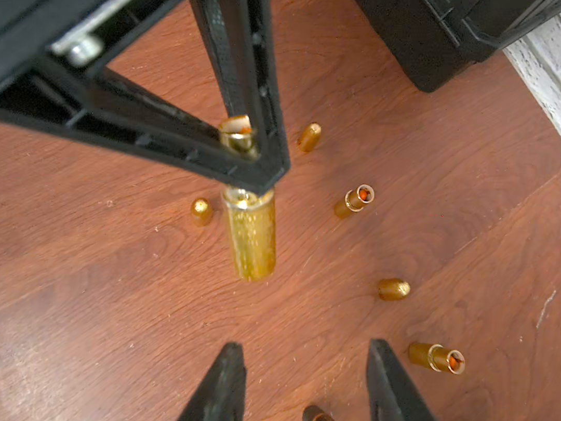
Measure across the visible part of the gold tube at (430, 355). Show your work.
True size ≈ 5.2 cm
Edges: (408, 348), (464, 366)
Size in the image = √((464 − 408)² + (366 − 348)²) = 59 px
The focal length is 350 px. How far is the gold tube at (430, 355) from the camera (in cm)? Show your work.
Distance = focal length × true size / size in the image = 350 × 5.2 / 59 = 30.8 cm
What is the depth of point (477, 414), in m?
0.336
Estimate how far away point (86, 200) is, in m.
0.302
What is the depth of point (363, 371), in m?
0.319
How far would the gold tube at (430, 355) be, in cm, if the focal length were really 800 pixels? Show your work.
Distance = focal length × true size / size in the image = 800 × 5.2 / 59 = 70.5 cm
